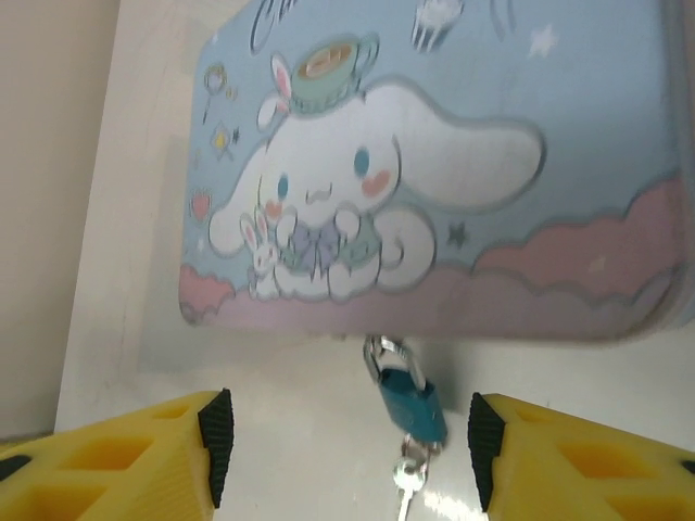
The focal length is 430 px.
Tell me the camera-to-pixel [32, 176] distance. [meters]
0.592 metres
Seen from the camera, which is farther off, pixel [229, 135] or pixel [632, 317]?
Pixel [229, 135]
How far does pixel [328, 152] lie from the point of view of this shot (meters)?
0.121 metres
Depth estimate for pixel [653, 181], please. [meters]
0.066 metres
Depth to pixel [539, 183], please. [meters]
0.079 metres
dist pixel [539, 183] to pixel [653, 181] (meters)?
0.018 metres
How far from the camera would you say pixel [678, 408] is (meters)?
0.119 metres
